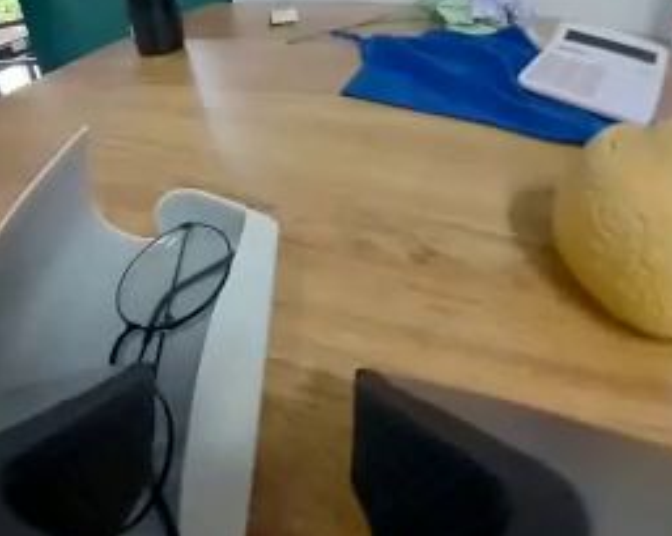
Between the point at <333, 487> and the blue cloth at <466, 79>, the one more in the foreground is the point at <333, 487>.
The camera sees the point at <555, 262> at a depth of 19 cm.
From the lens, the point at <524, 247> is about 19 cm away.
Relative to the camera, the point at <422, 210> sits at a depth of 21 cm.
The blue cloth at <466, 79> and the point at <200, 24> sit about 49 cm from each other.
